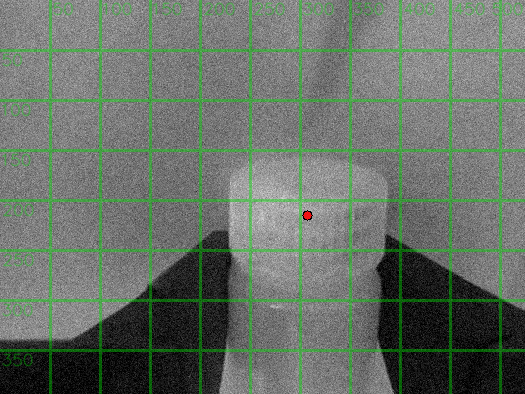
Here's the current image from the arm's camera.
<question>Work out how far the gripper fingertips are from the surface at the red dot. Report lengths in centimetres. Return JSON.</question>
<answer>{"answer_cm": 3.0}</answer>
